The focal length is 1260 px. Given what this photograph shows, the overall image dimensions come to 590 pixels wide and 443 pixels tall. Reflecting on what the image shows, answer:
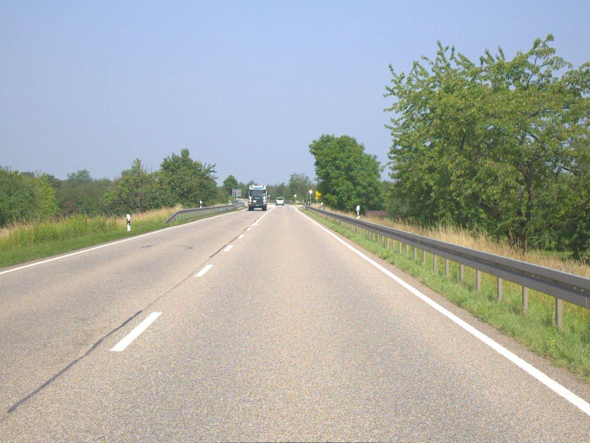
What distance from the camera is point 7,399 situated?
964 centimetres

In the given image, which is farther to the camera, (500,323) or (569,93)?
(569,93)

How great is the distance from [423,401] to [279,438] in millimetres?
1987

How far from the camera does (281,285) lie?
22.6 meters

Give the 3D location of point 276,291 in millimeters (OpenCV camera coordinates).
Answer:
(-309, 1149, 20829)

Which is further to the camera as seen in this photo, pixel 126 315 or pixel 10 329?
pixel 126 315

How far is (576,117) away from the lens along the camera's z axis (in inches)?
1618

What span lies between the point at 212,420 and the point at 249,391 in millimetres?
1364

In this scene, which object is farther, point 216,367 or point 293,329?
point 293,329

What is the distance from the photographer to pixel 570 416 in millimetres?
9092

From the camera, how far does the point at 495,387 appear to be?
10.5 meters

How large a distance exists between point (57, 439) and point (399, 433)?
223 cm

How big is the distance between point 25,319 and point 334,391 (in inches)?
258

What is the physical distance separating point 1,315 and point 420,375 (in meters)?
6.98

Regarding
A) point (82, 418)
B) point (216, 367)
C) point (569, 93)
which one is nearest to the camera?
point (82, 418)

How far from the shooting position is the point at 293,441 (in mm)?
8077

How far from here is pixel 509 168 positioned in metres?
38.8

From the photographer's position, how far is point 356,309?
1778 cm

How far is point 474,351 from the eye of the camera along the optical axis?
13.0 meters

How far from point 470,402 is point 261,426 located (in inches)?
76.7

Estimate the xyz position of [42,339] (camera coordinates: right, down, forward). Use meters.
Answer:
(-2.75, 1.27, 13.74)

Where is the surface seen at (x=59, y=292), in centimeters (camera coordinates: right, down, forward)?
(-371, 112, 1997)

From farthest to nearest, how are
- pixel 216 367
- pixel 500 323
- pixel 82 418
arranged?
1. pixel 500 323
2. pixel 216 367
3. pixel 82 418
